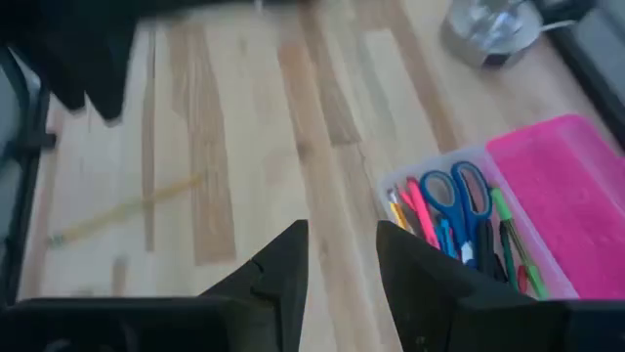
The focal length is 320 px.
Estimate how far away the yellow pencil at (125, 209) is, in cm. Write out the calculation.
True size ≈ 18.5 cm
Endpoints: (49, 245), (203, 174)
Apparent size = √((203 − 49)² + (245 − 174)²) = 170 px
Distance = focal length × true size / apparent size = 320 × 18.5 / 170 = 34.8 cm
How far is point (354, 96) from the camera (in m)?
0.434
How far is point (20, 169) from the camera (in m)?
0.392
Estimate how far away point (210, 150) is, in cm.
40.2
